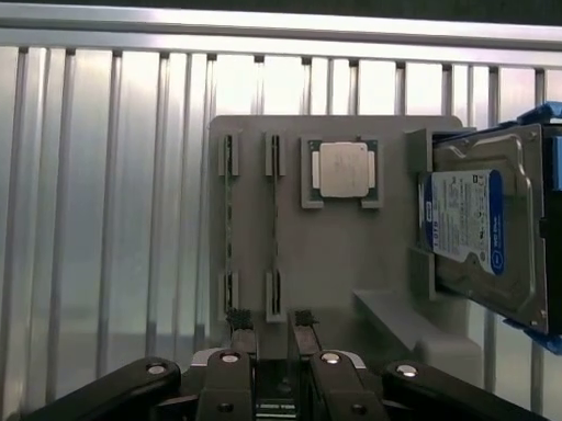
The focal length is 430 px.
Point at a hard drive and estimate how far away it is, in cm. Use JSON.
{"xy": [482, 223], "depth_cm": 25.3}
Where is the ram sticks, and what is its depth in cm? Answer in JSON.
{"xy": [276, 223], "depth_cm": 34.5}
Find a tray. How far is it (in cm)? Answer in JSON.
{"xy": [339, 268], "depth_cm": 34.8}
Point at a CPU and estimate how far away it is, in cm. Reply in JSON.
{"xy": [341, 169], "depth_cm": 33.8}
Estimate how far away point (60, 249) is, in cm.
35.4
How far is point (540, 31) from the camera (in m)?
0.37
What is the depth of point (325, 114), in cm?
36.2
